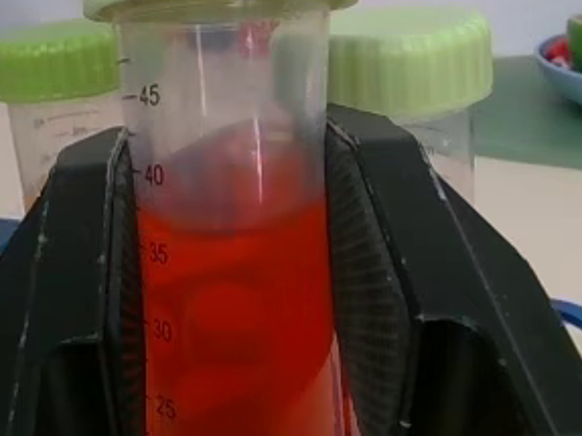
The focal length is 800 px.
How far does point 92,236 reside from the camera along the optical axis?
0.08 metres

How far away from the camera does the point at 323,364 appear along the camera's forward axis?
10.4 cm

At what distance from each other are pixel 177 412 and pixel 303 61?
0.150 feet

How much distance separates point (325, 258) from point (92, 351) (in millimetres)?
42

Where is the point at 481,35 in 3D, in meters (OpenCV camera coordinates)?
(0.026, -0.025, 0.114)

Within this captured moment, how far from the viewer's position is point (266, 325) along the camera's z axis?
97 mm

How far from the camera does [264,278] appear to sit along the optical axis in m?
0.10

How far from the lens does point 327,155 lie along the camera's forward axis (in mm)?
102

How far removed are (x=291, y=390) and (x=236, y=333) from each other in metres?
0.01

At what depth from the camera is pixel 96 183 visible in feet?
0.28

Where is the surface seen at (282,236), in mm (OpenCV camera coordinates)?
(-1, 2, 95)

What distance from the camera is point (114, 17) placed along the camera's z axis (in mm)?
87

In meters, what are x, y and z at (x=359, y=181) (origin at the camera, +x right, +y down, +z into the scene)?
(0.007, -0.004, 0.089)

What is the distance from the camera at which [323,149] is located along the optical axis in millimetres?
101

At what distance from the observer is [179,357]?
0.325ft
